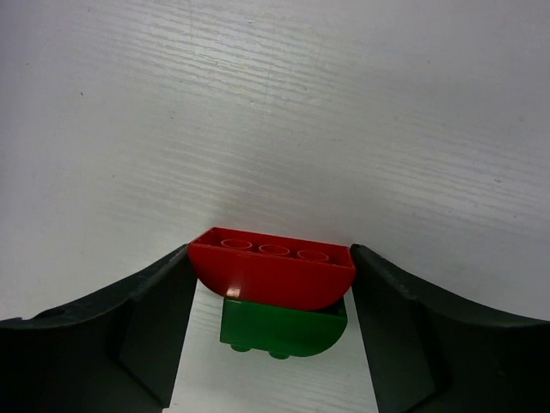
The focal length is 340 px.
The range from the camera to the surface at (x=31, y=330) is 0.05 m.
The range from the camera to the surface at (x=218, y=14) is 0.15 m.
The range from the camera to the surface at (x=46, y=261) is 0.17 m.
